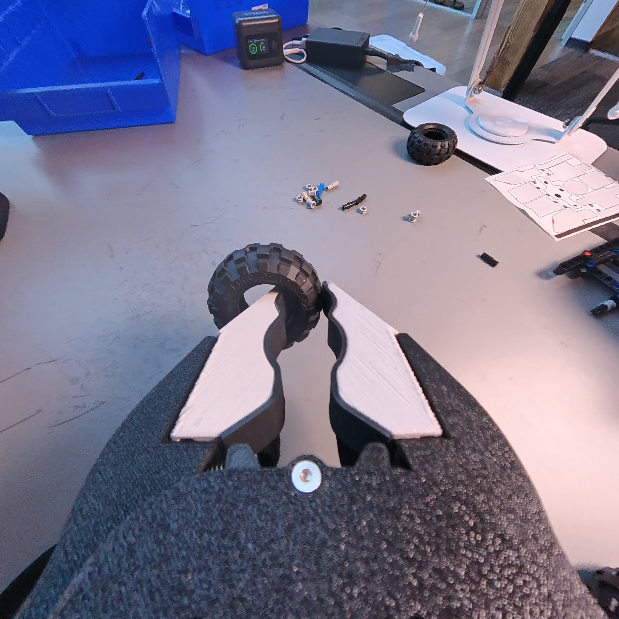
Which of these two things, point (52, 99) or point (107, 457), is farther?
point (52, 99)

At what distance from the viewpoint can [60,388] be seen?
0.183m

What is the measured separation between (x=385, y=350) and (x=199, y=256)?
0.213 metres

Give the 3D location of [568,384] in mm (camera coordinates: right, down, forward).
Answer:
(185, 54, 186)

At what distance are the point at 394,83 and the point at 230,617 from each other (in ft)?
1.938

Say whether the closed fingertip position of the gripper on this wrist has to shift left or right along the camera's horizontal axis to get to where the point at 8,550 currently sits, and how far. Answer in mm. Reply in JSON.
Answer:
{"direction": "left", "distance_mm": 162}

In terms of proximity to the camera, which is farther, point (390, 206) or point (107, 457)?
point (390, 206)

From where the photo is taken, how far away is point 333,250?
0.816 feet

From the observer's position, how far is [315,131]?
354 millimetres

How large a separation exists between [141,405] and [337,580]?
6.0 centimetres

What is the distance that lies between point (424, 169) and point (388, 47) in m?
1.292

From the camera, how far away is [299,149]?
0.332m

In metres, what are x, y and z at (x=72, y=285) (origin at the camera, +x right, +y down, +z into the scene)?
(-0.207, -0.021, 0.226)

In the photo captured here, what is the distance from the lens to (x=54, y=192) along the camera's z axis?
11.29 inches

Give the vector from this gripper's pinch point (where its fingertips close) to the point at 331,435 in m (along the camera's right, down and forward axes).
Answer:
(0.014, 0.097, 0.017)

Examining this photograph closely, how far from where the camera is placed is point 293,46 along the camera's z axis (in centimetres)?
48.9

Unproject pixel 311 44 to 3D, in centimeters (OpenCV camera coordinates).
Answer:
(0.3, -46.1, 45.1)

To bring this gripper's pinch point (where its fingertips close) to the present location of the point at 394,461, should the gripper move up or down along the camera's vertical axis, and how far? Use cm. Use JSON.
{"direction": "down", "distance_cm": 5.1}

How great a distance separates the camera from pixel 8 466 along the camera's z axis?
0.159 meters

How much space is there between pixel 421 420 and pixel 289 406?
126 mm

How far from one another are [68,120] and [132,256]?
25.1cm

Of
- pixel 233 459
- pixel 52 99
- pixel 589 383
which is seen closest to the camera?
pixel 233 459

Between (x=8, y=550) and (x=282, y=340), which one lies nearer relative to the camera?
(x=282, y=340)

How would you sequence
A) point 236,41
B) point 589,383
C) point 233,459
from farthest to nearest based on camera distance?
point 236,41, point 589,383, point 233,459

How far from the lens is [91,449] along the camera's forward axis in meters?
0.164

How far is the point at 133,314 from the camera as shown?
21.3 cm

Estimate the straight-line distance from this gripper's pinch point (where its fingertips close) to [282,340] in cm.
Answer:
5.5
